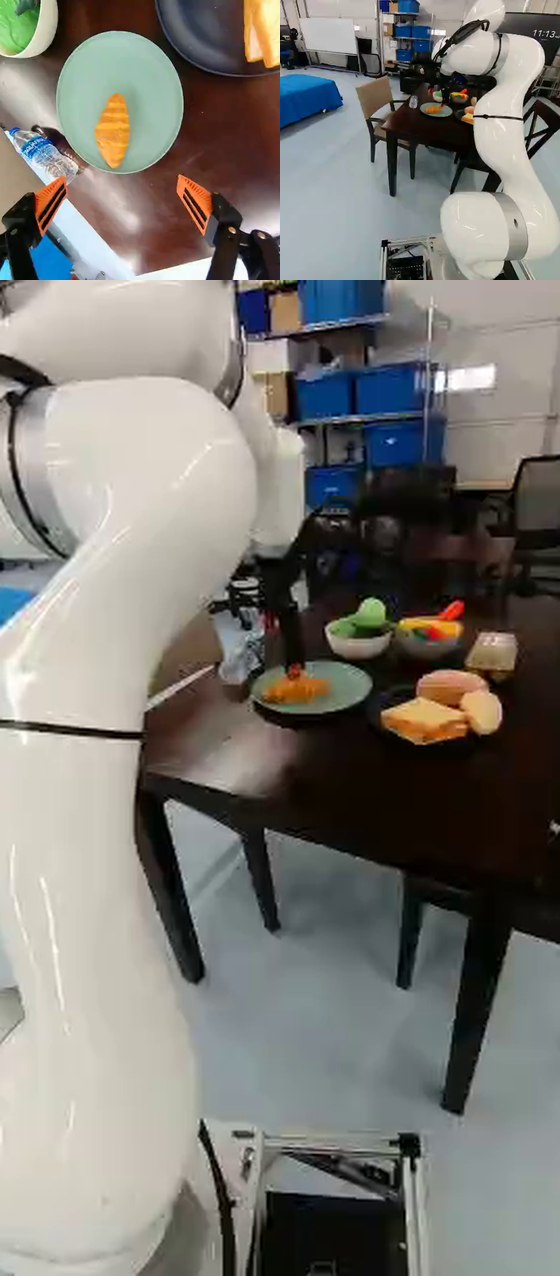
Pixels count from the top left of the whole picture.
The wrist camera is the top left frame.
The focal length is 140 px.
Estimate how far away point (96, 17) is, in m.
0.25
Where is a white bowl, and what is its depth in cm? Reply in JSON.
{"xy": [49, 29], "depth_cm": 24.7}
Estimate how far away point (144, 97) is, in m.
0.25
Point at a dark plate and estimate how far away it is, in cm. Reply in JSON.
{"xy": [198, 53], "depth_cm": 19.9}
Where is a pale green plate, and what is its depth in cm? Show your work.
Pixel: (157, 104)
Edges: (119, 31), (119, 173)
Apparent size = 173 − 31 = 142 px
True size ≈ 25.6 cm
Distance from the camera = focal length × true size / apparent size = 140 × 25.6 / 142 = 25.2 cm
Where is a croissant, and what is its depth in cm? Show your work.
Pixel: (114, 130)
Edges: (112, 94), (112, 167)
Apparent size = 167 − 94 = 73 px
True size ≈ 14.0 cm
Distance from the camera = focal length × true size / apparent size = 140 × 14.0 / 73 = 26.8 cm
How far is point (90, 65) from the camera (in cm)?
26.3
